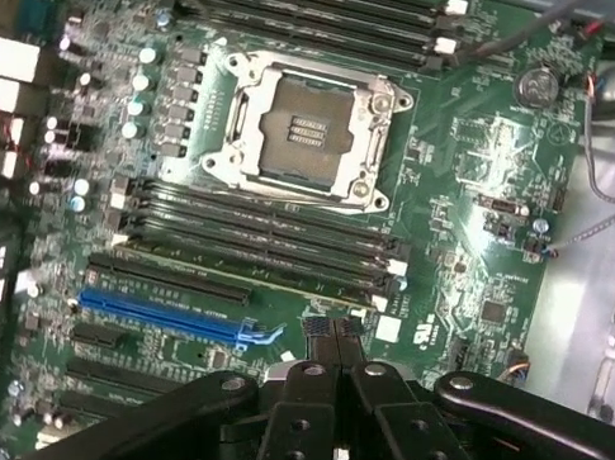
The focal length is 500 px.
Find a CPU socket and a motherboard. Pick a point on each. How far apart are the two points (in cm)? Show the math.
CPU socket: at (308, 121), depth ≈ 27.0 cm
Motherboard: at (269, 152), depth ≈ 27.0 cm
Gap across the image ≈ 2.7 cm
Depth gap = 27.0 − 27.0 = 0.0 cm
Straight-line distance = √(gap across the image² + depth gap²) = √(2.7² + 0.0²) = 2.7 cm
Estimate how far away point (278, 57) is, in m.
0.269
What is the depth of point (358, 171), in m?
0.268
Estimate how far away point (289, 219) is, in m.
0.270
